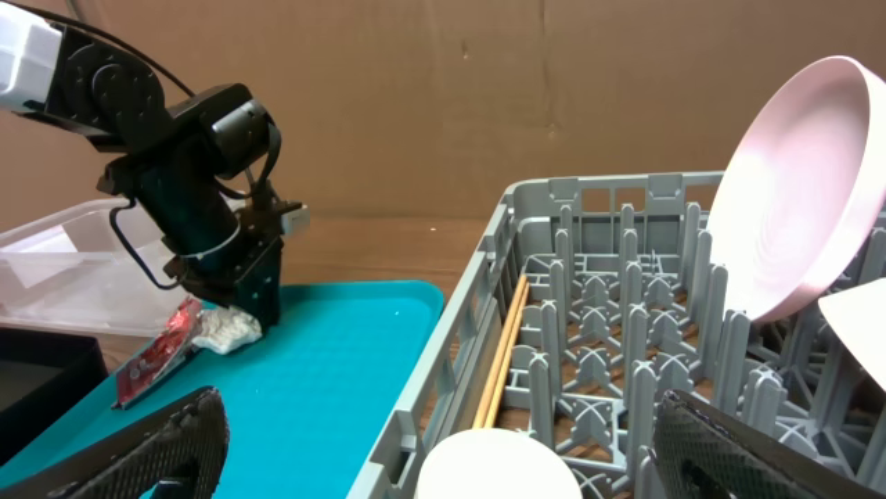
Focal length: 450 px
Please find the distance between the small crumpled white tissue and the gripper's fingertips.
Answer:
0.416 metres
